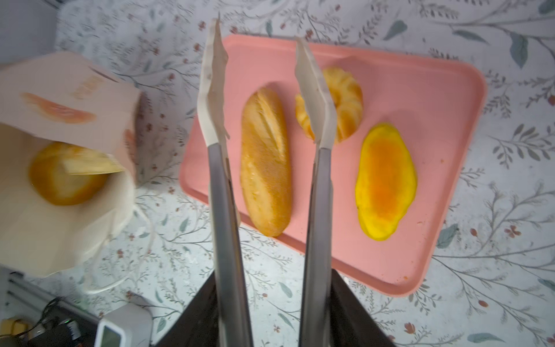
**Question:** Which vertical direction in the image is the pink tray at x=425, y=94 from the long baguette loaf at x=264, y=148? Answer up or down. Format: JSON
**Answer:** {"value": "up"}

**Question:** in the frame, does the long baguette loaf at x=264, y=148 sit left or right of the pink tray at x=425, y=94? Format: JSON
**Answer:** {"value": "left"}

